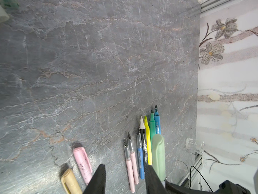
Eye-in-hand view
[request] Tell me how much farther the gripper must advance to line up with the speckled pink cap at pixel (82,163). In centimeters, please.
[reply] 5.8 centimeters
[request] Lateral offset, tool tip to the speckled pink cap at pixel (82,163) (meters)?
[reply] 0.063 meters to the left
